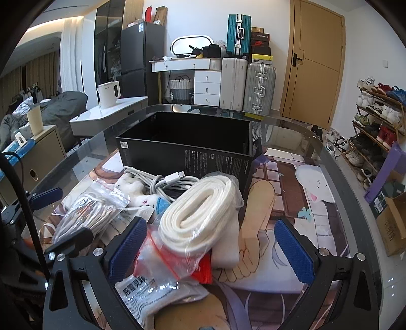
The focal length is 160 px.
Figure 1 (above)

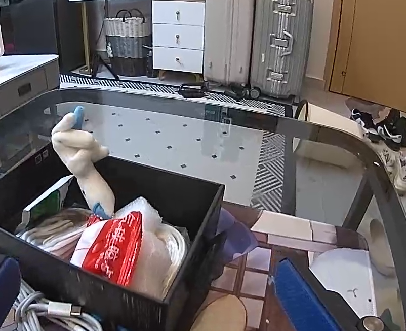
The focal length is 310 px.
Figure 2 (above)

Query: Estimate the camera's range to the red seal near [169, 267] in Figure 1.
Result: Its depth is about 3.9 inches.
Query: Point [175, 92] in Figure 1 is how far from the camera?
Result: About 76.8 inches from the camera.
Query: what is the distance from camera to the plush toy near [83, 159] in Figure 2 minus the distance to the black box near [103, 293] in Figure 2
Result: Around 2.9 inches, I think.
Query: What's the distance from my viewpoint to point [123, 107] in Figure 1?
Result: Estimated at 37.9 inches.
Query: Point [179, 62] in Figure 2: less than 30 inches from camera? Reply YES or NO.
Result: NO.
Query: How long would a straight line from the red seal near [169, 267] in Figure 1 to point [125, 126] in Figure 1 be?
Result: I'd say 18.6 inches.
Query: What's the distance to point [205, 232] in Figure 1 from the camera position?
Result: Approximately 4.2 inches.
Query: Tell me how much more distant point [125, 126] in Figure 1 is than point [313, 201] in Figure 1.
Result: by 8.9 inches
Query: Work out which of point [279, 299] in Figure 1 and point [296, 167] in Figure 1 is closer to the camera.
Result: Should be point [279, 299] in Figure 1.
